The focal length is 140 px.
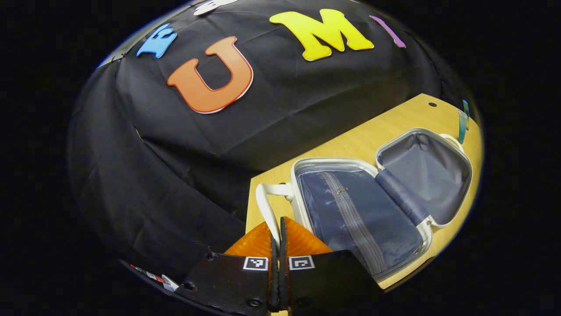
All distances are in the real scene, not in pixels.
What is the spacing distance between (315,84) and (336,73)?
9.2 centimetres

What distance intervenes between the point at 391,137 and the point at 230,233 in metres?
0.784

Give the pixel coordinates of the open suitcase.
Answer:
(372, 206)

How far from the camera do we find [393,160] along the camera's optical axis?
28.0 centimetres

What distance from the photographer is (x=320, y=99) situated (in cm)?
39.1

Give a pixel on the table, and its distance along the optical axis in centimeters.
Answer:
(350, 140), 44.6 centimeters

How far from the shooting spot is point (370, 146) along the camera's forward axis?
38.3cm

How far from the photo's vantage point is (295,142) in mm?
473

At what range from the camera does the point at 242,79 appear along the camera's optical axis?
34.1cm

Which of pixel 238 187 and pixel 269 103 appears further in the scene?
pixel 238 187

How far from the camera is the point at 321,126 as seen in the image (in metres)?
0.443

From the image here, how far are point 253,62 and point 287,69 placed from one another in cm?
10.7

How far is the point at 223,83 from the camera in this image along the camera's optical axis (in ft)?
1.117

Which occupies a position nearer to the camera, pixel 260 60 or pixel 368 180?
pixel 368 180

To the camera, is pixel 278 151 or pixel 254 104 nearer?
pixel 254 104

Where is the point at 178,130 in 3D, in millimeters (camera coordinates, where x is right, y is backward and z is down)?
(-361, -388, -117)

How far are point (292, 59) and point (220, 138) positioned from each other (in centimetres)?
37.6

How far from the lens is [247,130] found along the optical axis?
0.430 meters

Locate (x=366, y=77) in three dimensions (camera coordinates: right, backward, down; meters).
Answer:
(0.310, -0.340, -0.332)
